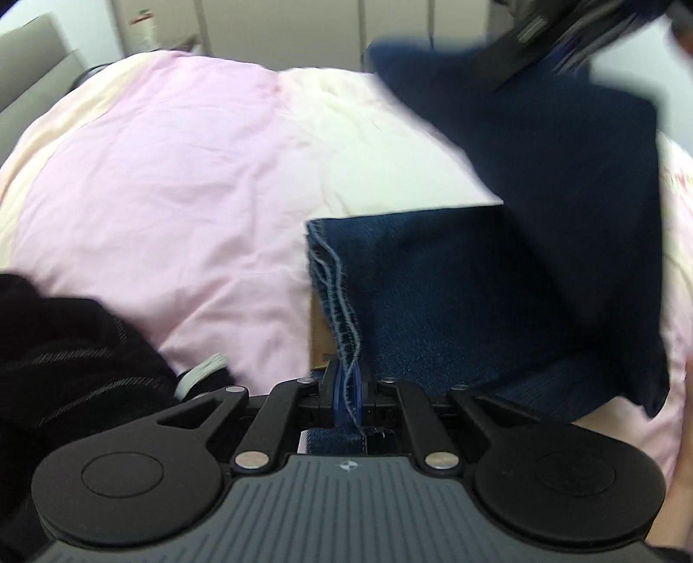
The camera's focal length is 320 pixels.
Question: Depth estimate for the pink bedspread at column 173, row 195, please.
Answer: Around 31.1 centimetres.

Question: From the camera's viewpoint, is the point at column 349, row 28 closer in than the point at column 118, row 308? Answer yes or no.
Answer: no

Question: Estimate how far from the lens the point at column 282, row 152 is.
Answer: 41.5 centimetres.

